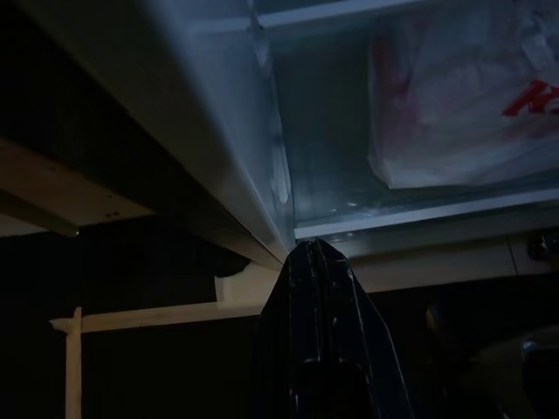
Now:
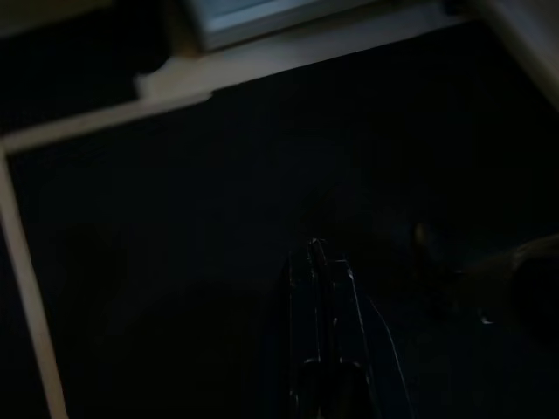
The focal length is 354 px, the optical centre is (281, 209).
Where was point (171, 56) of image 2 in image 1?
[251, 262]
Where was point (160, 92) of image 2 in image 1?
[235, 297]
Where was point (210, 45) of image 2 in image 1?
hidden
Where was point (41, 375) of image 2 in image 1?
out of view
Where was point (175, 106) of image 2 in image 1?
[247, 313]
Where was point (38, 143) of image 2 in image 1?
[116, 329]
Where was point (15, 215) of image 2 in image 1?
[80, 396]
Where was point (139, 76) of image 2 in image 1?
[216, 279]
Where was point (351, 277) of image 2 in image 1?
on the gripper
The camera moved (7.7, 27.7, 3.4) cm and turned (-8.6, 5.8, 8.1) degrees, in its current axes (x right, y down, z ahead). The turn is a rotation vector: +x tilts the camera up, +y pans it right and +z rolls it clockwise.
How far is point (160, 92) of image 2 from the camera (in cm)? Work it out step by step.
Match in image 1: (235, 297)
Lens distortion: small
Corrected for the turn = (235, 297) rotated by (8.6, -5.8, -8.1) degrees = (209, 251)
Disparity in y = 251 - 92 = 159 px
Pixels from centre = 251 - 209 = 42 px
Depth = (focal length * move down - pixels from centre * move ahead) / disparity = (354 * 27.7 - 42 * 3.4) / 159 = (9805.8 - 142.8) / 159 = 9663 / 159 = 60.8 cm
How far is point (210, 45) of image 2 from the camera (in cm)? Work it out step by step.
Match in image 1: hidden, so can't triangulate
Depth: about 56.6 cm
